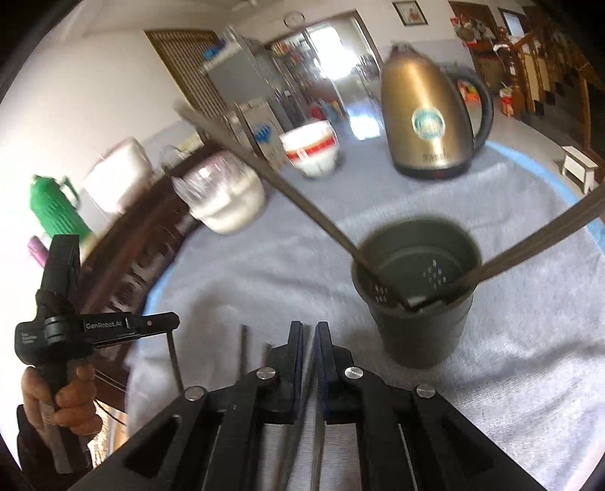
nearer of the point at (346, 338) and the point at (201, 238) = The point at (346, 338)
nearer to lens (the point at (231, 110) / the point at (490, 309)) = The point at (490, 309)
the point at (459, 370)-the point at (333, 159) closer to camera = The point at (459, 370)
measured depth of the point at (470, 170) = 29.7 cm
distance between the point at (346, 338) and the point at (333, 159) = 38.4 cm
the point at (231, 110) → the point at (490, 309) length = 172.2 cm
